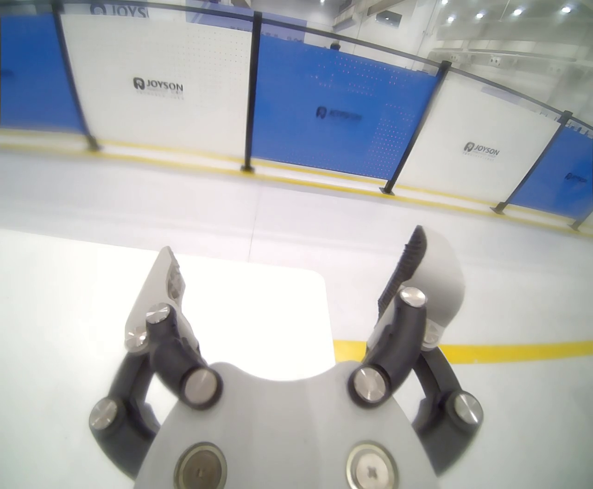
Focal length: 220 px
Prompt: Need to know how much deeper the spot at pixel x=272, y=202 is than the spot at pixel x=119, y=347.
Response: 5 feet.

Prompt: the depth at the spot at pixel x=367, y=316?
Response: 4 feet.

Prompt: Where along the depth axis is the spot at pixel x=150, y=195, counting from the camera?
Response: 5 feet.

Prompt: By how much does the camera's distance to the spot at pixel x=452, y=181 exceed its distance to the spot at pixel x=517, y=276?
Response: 2 feet.

